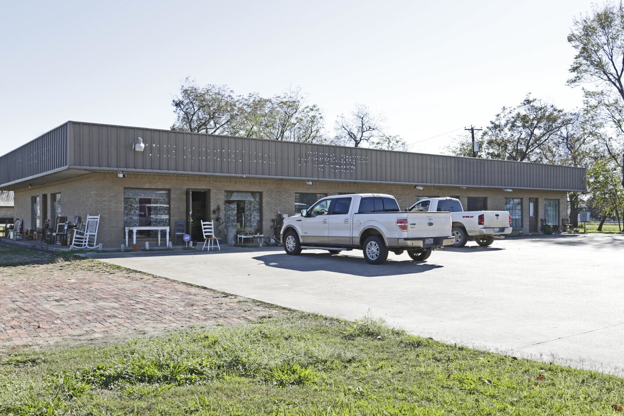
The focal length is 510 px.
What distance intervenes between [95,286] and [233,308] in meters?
3.81

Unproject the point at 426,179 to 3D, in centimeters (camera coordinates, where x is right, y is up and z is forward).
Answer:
(647, 159, 2940)

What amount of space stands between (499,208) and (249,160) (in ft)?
61.9

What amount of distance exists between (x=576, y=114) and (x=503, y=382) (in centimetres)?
5609

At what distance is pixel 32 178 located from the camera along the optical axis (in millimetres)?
22954

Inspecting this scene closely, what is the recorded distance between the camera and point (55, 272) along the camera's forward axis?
12437mm

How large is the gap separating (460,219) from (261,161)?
886 centimetres

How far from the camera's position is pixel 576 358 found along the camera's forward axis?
5186 millimetres

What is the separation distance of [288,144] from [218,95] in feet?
89.9

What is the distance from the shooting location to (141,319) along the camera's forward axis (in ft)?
22.8

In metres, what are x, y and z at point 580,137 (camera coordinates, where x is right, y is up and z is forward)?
(27.68, 7.26, 53.97)

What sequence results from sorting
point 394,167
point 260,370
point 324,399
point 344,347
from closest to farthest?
point 324,399, point 260,370, point 344,347, point 394,167

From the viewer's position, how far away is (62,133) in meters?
18.5

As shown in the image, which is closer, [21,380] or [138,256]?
[21,380]

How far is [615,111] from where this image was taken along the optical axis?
1786 inches

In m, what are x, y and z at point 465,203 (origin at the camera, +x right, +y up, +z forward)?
(9.61, 0.31, 32.44)

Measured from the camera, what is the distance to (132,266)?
1361cm

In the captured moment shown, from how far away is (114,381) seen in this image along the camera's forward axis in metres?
4.28

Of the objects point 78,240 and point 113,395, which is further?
point 78,240

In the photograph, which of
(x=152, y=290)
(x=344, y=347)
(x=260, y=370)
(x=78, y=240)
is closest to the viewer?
(x=260, y=370)

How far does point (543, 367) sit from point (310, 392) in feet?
7.31

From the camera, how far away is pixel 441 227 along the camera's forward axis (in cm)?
1465

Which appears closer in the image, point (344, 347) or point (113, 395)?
point (113, 395)
